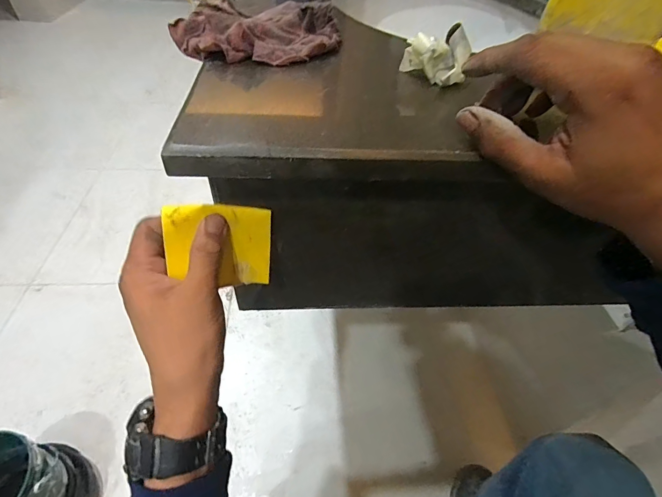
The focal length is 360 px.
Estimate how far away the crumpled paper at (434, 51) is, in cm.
28.4
